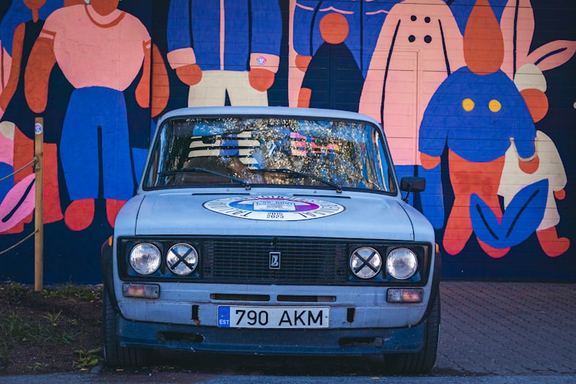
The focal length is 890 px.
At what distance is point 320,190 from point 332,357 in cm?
127

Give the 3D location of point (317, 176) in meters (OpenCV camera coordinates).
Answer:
(0.21, -0.10, 6.14)

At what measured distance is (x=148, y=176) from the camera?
247 inches

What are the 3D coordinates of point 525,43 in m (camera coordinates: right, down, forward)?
(3.06, -1.91, 11.49)

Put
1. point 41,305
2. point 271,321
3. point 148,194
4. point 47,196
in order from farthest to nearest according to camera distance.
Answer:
point 47,196, point 41,305, point 148,194, point 271,321

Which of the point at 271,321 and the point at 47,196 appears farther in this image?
the point at 47,196

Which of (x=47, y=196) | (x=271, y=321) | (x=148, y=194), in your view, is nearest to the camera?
(x=271, y=321)

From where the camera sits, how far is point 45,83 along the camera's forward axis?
10375 mm

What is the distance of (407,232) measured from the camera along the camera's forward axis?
17.3 feet

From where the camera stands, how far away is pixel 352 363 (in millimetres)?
6142

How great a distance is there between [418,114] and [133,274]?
6.76 metres

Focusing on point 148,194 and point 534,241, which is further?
point 534,241

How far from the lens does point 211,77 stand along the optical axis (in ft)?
36.1

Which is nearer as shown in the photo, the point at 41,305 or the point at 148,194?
the point at 148,194

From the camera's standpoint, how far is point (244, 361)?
20.0ft

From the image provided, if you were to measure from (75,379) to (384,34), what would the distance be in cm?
725

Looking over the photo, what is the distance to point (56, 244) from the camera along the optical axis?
10283 millimetres

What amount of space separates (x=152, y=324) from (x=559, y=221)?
752 cm

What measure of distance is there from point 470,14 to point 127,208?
7069mm

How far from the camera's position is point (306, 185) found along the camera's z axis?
19.9 feet

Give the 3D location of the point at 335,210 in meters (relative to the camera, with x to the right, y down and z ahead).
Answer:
(0.30, 0.12, 5.48)

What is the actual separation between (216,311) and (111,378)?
79 cm

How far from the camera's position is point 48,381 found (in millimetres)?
5201
